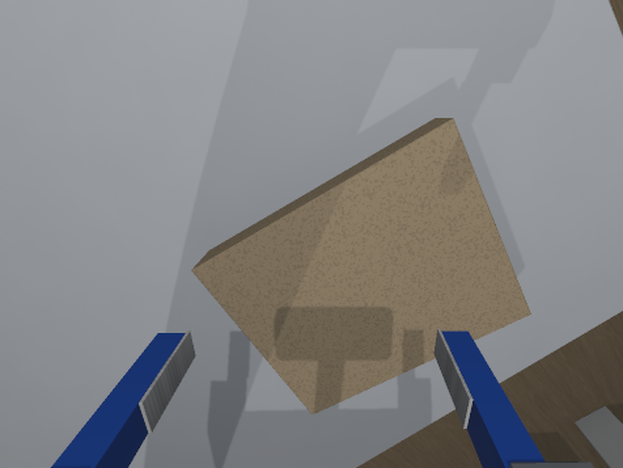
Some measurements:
Q1. How far is the box at (369, 269) from me, looking through this camera? Tell me briefly.
A1. About 22.5 centimetres.

Q2. How far is the surface at (543, 201) from me, looking through this camera? Tell me briefly.
A2. About 24.0 centimetres.

Q3. How far is the surface at (347, 273) from me, looking through this camera? Tell me briefly.
A3. About 22.6 centimetres.

Q4. How far is the surface at (594, 329) from me, looking through this camera? Tell me briefly.
A4. About 110.5 centimetres.

Q5. How far is the surface at (580, 403) from me, looking through this camera? Tell me briefly.
A5. About 121.5 centimetres.

Q6. How far is the surface at (53, 53) from me, looking through this camera? Tell me briefly.
A6. About 23.2 centimetres.

Q7. Quick one: the surface at (304, 268) nearer the lens than the surface at (81, 239)?
A7. Yes.

